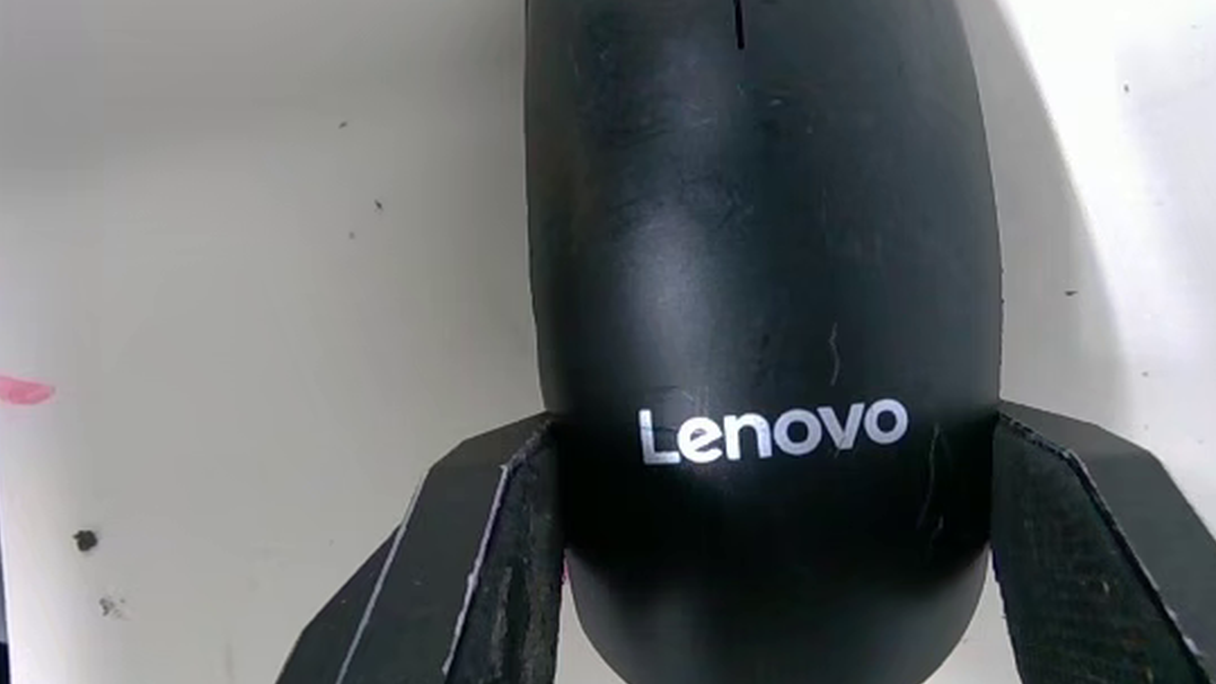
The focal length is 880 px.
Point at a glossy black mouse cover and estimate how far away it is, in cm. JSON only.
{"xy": [768, 272], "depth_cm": 8.7}
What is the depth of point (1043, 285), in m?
0.127
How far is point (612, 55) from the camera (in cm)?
9.8
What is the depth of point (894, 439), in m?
0.086
